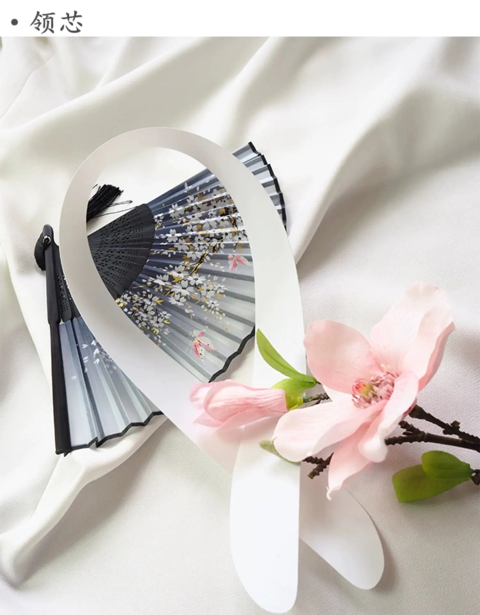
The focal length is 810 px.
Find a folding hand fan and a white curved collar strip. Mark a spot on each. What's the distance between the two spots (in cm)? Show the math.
Folding hand fan: at (158, 293), depth ≈ 82.8 cm
White curved collar strip: at (284, 334), depth ≈ 70.3 cm
Offset across the image ≈ 12.8 cm
Depth offset = 82.8 - 70.3 = 12.5 cm
Straight-line distance = √(offset across the image² + depth offset²) = √(12.8² + 12.5²) = 17.9 cm
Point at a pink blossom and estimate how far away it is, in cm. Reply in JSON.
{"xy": [367, 382], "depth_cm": 57.0}
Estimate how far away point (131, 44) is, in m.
1.133
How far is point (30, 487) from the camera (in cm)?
75.5
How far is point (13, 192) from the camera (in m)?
0.986
